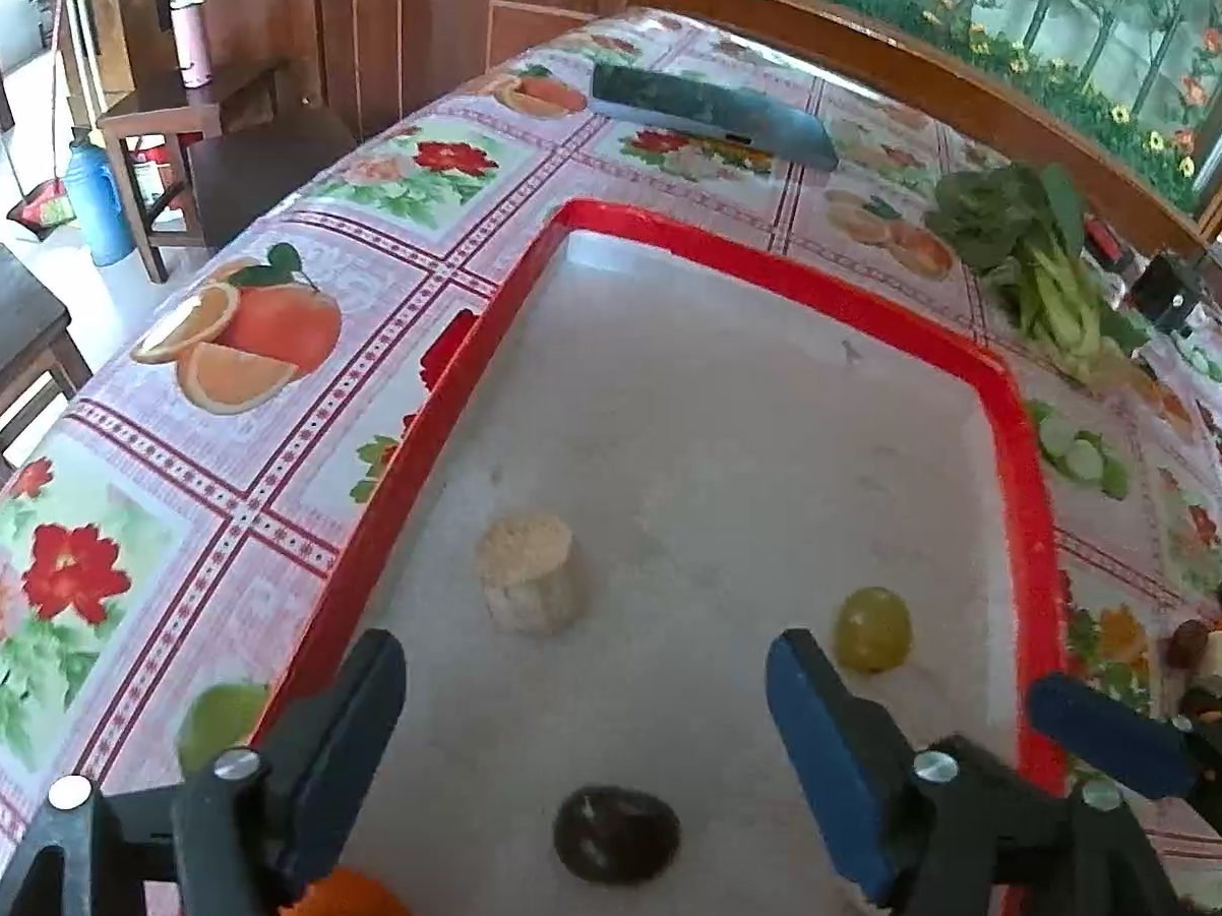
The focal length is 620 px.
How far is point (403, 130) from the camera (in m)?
0.289
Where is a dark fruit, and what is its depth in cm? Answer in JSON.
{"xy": [614, 832], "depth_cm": 11.6}
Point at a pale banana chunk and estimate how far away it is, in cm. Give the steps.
Pixel: (527, 572)
Opposite edges: (482, 583), (578, 567)
Apparent size = sqrt((578 - 482)**2 + (583 - 567)**2) = 97 px
True size ~ 2.3 cm
Distance = focal length * true size / apparent size = 620 * 2.3 / 97 = 14.7 cm
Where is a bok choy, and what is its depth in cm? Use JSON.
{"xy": [1046, 261], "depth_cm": 27.4}
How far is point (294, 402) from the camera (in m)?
0.184
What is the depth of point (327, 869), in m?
0.067
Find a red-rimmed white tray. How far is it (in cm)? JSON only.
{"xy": [796, 281], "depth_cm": 22.8}
